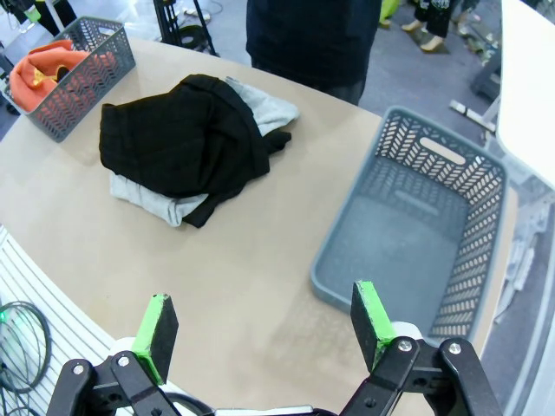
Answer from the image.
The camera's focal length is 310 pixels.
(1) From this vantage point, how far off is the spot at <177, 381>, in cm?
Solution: about 41.3 cm
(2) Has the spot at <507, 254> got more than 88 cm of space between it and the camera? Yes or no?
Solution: no
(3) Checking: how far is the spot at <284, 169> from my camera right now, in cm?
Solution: about 54.5 cm
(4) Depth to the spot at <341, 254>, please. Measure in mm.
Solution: about 480 mm
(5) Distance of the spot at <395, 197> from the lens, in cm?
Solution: about 51.6 cm
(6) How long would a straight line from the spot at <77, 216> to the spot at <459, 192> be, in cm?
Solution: about 71.5 cm
